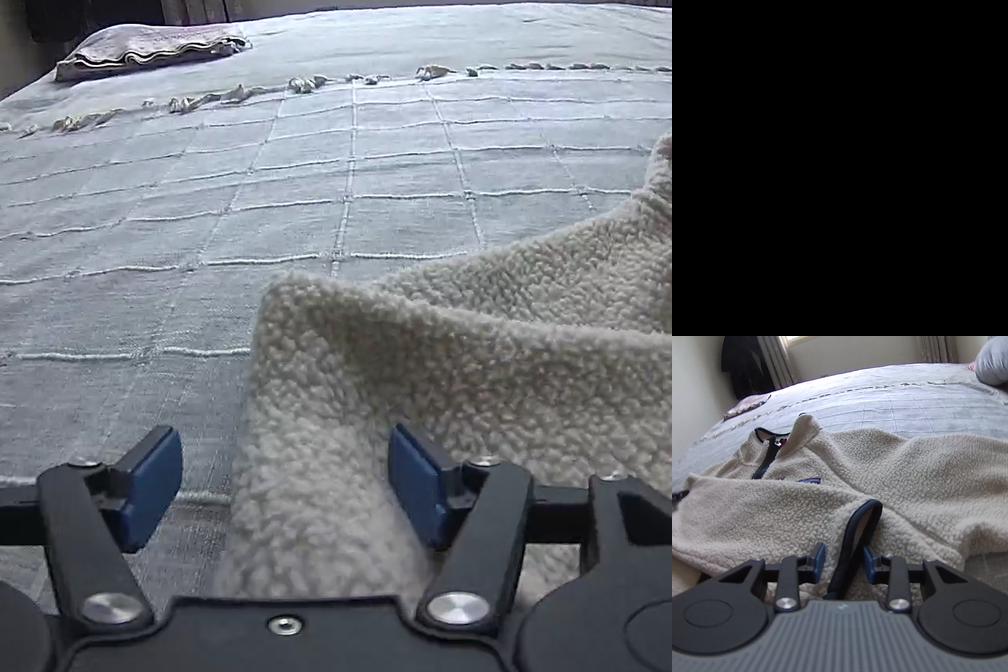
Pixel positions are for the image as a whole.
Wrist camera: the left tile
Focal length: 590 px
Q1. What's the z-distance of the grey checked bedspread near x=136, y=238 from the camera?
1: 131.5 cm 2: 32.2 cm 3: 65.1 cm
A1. 2

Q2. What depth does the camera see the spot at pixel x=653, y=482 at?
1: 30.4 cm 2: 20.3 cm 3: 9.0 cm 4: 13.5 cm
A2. 4

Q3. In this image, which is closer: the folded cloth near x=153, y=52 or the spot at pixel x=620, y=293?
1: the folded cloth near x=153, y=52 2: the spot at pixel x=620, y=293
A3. 2

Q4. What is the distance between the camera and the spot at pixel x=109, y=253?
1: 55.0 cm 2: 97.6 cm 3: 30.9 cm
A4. 3

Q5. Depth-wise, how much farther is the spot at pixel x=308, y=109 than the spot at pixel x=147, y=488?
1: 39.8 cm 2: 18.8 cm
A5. 1

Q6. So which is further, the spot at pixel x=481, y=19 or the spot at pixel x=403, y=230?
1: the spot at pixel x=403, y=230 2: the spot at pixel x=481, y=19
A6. 2

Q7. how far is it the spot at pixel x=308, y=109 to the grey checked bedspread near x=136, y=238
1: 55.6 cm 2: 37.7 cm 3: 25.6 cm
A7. 3

